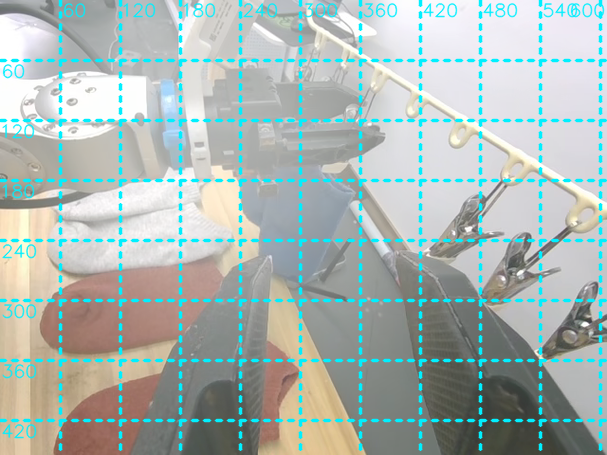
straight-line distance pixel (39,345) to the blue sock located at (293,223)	0.250 m.
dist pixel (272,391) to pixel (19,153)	0.266 m.
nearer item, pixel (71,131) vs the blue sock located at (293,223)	Pixel (71,131).
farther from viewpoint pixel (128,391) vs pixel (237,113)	Pixel (128,391).
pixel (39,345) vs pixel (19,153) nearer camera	Pixel (19,153).
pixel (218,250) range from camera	0.425 m.
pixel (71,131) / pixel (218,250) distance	0.253 m.
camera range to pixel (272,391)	0.334 m.
